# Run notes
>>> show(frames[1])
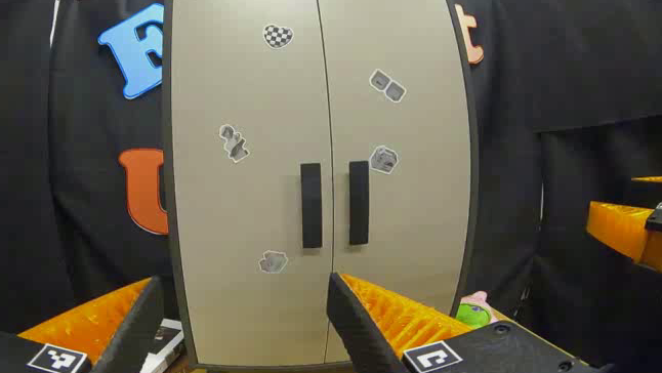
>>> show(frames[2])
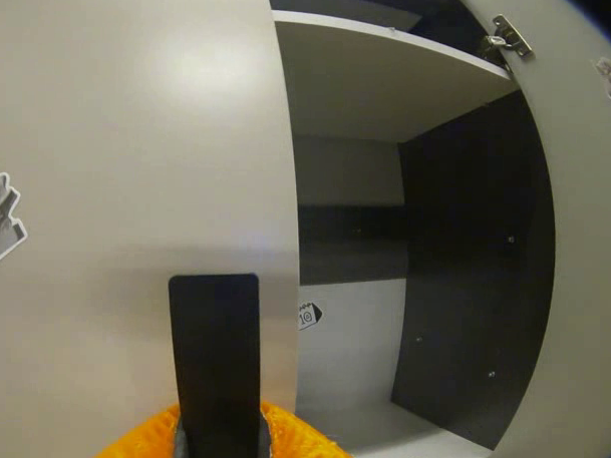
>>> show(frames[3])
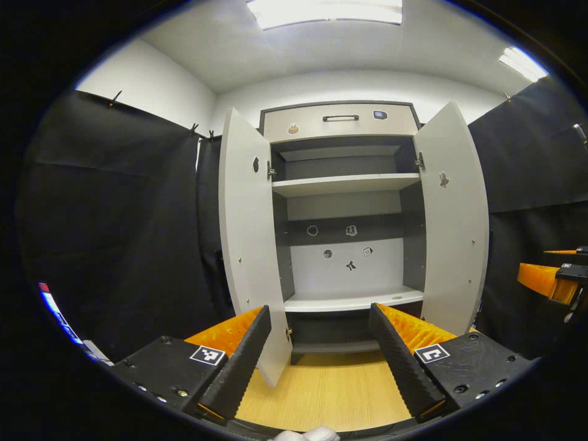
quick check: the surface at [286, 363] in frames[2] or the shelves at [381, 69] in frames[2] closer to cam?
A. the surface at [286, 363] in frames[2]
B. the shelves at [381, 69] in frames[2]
A
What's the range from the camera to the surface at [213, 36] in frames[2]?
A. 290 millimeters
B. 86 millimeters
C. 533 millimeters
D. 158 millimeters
D
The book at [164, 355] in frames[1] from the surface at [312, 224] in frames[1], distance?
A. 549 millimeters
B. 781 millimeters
A
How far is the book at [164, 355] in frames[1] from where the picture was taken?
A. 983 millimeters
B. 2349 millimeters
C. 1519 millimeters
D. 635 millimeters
D
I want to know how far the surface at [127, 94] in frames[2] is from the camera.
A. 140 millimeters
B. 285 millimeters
A
